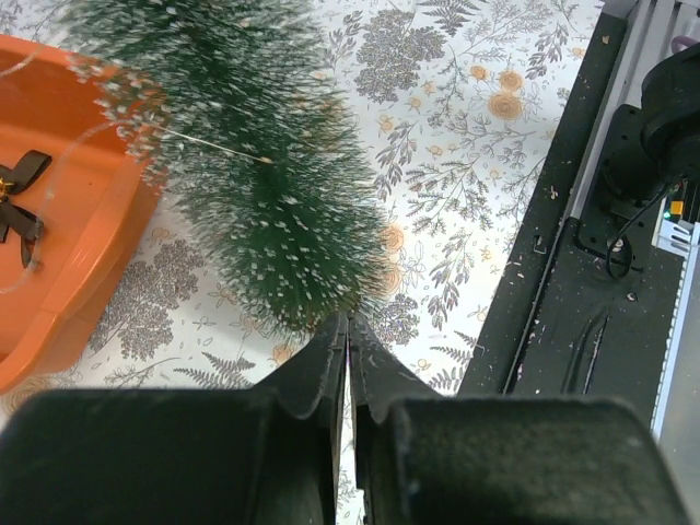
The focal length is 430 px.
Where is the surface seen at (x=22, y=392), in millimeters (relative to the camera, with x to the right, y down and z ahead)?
(-284, 108, 364)

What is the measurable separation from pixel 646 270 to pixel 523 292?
12.6cm

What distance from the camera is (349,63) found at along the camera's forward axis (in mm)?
510

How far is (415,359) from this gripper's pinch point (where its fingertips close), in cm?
25.2

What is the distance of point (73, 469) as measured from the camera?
0.030 meters

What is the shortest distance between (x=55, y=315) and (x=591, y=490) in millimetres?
331

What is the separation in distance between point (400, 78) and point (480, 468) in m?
0.532

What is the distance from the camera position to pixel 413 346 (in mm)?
390

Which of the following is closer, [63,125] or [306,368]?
[306,368]

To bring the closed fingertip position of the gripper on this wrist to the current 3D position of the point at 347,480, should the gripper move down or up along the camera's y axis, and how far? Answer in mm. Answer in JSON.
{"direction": "down", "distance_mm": 36}

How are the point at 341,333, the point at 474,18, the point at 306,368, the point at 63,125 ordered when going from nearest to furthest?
the point at 306,368 < the point at 341,333 < the point at 63,125 < the point at 474,18

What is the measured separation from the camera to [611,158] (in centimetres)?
44.6

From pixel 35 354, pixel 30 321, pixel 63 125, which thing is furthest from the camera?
pixel 63 125

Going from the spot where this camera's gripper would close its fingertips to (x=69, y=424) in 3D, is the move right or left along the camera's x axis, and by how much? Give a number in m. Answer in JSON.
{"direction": "left", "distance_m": 0.020}

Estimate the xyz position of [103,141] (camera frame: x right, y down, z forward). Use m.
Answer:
(-0.254, -0.128, 0.433)

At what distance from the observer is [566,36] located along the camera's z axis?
21.14 inches

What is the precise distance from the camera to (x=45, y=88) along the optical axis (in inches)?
15.37

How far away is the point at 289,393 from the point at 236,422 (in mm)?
47

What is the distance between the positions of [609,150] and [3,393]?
580mm

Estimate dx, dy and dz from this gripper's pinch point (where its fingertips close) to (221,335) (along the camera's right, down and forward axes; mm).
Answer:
(-117, 43, 239)

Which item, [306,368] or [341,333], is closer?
[306,368]

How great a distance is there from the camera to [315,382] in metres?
0.084

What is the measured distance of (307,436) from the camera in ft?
0.152

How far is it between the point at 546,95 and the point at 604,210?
16.1cm

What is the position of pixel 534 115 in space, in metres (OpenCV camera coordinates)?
(0.212, -0.175, 0.490)

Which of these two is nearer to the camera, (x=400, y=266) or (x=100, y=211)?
(x=100, y=211)

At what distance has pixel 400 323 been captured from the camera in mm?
397
